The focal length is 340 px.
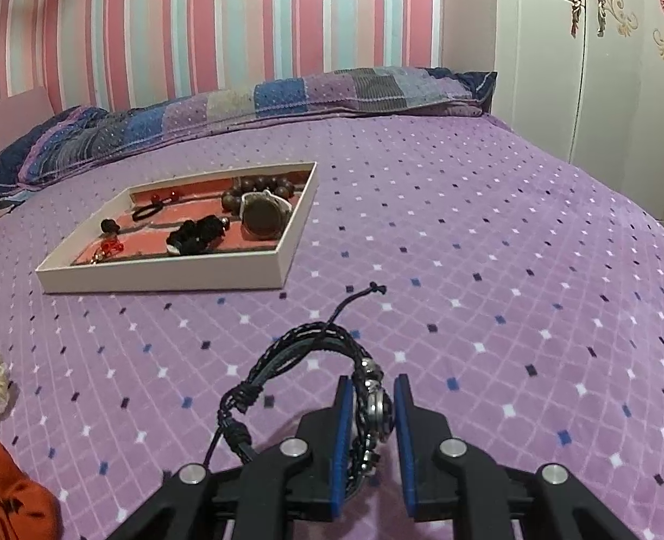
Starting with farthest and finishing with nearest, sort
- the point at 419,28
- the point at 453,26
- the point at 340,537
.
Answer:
the point at 419,28 > the point at 453,26 > the point at 340,537

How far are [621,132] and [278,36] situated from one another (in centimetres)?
163.4

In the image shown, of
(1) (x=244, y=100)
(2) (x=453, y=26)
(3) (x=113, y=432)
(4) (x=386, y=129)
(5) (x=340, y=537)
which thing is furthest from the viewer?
(2) (x=453, y=26)

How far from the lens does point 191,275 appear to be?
26.8cm

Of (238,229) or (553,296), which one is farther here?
(238,229)

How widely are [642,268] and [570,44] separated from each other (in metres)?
1.160

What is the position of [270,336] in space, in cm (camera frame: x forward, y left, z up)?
(22.3, 4.3, -4.4)

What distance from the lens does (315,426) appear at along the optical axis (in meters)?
0.082

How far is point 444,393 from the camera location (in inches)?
6.61

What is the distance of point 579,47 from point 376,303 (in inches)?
54.07

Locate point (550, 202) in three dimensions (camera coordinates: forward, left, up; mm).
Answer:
(379, -292, 98)

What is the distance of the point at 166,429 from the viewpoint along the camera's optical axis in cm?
16.0

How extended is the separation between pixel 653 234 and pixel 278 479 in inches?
20.97

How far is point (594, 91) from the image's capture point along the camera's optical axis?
0.881 m

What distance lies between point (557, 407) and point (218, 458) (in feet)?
0.608

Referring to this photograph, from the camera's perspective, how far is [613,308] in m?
0.200

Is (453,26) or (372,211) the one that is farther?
(453,26)

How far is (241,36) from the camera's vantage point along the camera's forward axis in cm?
130.9

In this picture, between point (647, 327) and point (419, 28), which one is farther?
point (419, 28)

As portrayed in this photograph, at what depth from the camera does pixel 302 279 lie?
0.277m

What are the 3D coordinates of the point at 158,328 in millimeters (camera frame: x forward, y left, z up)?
(239, 140, -44)

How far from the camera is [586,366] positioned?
16.1 cm

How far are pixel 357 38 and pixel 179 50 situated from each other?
89.3cm
